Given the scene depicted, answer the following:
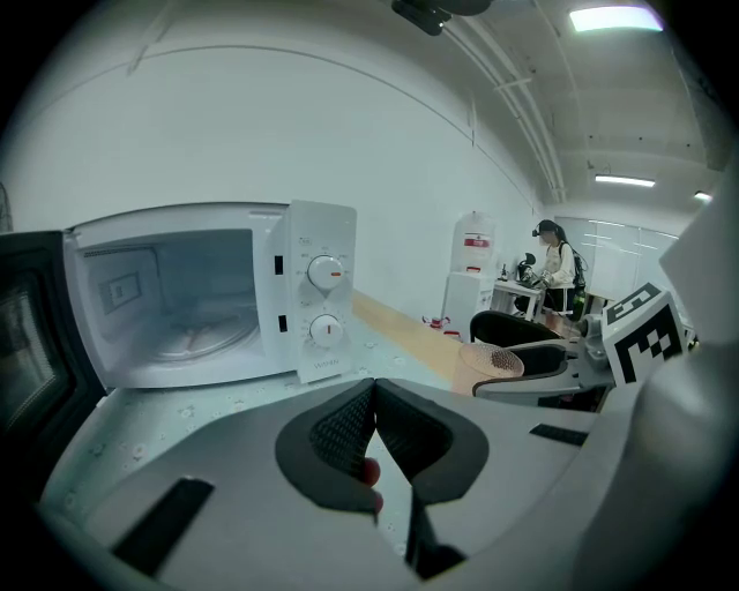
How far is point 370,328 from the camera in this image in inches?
17.90

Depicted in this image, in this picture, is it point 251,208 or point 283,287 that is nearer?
point 251,208

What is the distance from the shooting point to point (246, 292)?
0.410 meters

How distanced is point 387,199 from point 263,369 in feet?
3.278

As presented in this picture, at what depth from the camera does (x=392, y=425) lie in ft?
0.273

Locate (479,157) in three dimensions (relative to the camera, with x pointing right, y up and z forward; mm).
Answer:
(1074, 1351, 1292)

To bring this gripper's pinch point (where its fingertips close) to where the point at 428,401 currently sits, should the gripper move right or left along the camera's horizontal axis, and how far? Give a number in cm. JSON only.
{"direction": "right", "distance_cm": 2.0}

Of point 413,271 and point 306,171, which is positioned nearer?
point 306,171

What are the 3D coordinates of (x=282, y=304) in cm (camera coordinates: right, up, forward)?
(-11.6, -1.3, 21.4)

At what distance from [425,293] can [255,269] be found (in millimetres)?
1207

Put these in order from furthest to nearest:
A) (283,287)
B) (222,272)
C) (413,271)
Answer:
(413,271)
(222,272)
(283,287)

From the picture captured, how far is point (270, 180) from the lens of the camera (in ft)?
2.039

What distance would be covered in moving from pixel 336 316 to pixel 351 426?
0.157 m

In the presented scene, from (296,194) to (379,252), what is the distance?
53.0cm

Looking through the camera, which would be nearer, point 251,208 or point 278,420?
point 278,420

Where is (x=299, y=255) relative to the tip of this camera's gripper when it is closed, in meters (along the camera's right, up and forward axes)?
(-0.087, 0.096, 0.073)

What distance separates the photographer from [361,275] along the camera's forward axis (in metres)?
0.965

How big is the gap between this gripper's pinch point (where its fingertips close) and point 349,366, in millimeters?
166

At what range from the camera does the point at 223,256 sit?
14.03 inches

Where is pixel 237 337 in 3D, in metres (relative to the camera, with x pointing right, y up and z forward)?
(-0.224, -0.073, 0.246)

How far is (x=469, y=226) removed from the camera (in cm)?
119.6

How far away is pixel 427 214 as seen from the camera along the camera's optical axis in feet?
3.618

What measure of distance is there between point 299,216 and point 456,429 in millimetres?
211

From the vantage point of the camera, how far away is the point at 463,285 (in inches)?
49.47

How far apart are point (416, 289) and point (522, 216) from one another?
2.524 metres

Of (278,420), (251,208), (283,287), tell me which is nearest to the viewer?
(278,420)

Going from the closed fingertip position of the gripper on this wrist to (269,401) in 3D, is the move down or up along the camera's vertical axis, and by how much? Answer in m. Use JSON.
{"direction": "down", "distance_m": 0.091}
